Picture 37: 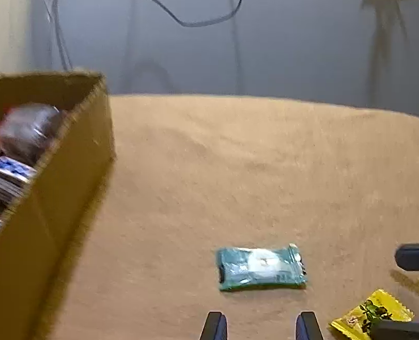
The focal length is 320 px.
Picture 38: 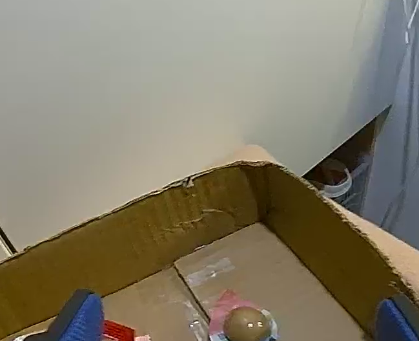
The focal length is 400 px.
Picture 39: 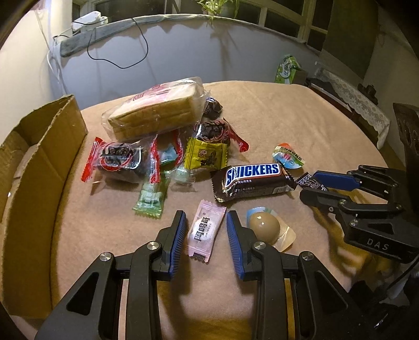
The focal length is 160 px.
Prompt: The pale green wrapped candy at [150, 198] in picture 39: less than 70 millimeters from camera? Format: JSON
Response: {"estimate": false}

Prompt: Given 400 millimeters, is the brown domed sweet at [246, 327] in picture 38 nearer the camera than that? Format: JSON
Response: {"estimate": true}

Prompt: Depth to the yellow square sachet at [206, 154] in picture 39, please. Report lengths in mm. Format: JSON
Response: {"estimate_mm": 135}

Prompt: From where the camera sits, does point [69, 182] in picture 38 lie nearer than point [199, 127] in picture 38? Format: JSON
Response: {"estimate": true}

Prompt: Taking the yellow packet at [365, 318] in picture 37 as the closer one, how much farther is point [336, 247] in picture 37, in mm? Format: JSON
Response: {"estimate_mm": 40}

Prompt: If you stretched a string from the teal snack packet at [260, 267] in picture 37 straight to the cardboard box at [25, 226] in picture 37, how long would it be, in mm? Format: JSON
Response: {"estimate_mm": 111}

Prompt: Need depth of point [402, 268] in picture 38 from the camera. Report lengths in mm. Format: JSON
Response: {"estimate_mm": 253}

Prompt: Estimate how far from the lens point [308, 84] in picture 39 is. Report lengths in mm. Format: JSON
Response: {"estimate_mm": 685}

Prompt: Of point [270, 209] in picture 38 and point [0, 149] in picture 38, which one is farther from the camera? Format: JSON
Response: {"estimate": "point [270, 209] in picture 38"}

